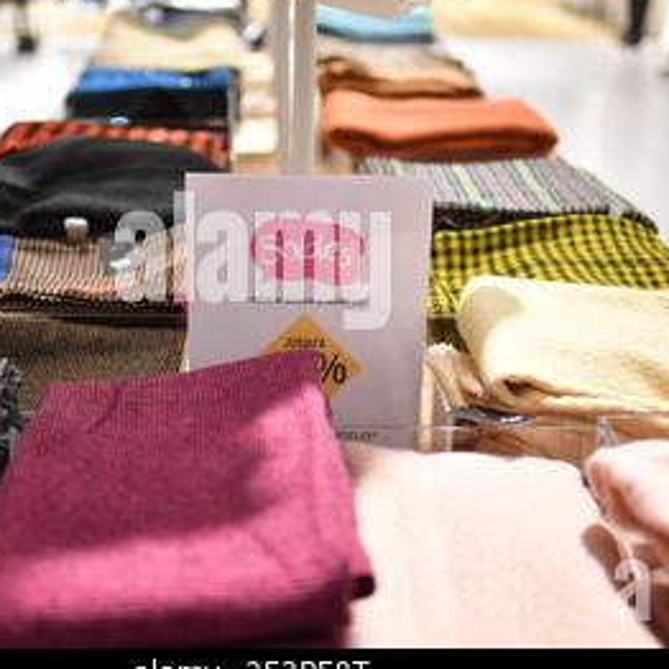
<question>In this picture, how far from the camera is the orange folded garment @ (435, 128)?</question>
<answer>235 cm.</answer>
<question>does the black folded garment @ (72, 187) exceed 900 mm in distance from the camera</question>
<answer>Yes.</answer>
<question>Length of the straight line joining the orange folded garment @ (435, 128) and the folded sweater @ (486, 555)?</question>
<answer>112 cm.</answer>
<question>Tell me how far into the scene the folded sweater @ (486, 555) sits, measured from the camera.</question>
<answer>130 cm.</answer>
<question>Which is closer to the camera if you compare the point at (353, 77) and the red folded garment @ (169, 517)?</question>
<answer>The red folded garment @ (169, 517).</answer>
